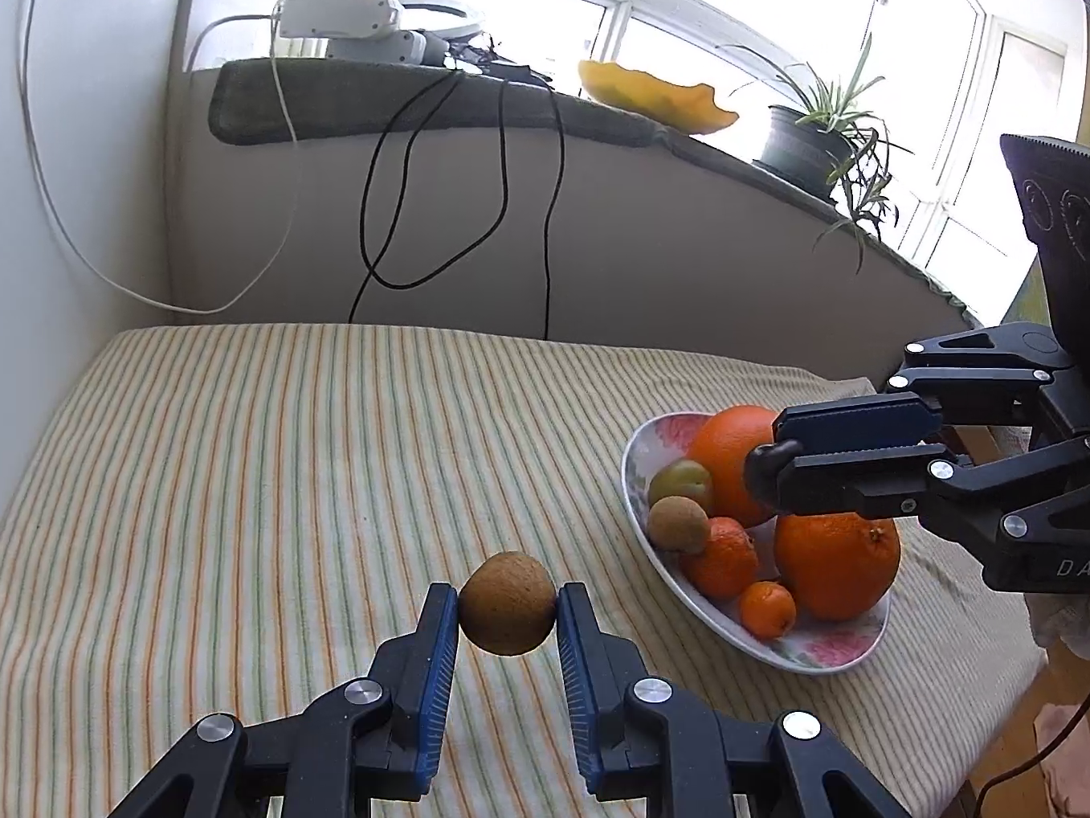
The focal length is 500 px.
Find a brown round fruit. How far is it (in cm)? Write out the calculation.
Pixel: (510, 595)
Endpoints: (507, 552), (507, 655)
Apparent span = 655 - 552 = 103 px
Real span ≈ 2.6 cm
Distance from the camera = focal length · real span / apparent span = 500 · 2.6 / 103 = 12.6 cm
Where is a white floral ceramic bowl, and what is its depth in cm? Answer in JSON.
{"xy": [818, 646], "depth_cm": 18.8}
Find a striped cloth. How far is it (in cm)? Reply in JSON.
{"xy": [238, 508], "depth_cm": 20.5}
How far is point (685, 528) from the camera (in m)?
0.20
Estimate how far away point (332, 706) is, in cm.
7.4
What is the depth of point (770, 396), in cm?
41.5
